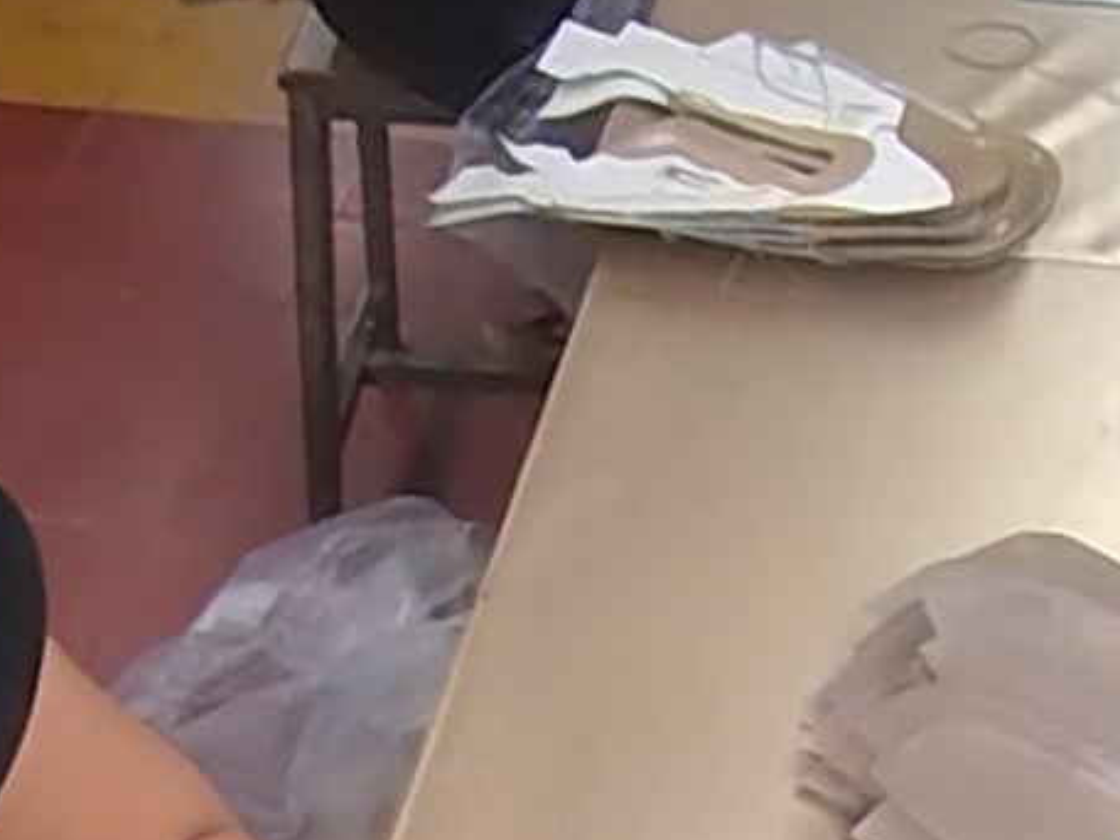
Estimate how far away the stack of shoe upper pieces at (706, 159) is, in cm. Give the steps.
Edge pixels: (490, 135), (1060, 191)
Actual size ≈ 29.3 cm
Size in pixels = sqrt((1060 - 490)^2 + (191 - 135)^2) = 573 px
Focal length ≈ 1560 px
Distance from the camera = focal length * actual size / size in pixels = 1560 * 29.3 / 573 = 79.8 cm
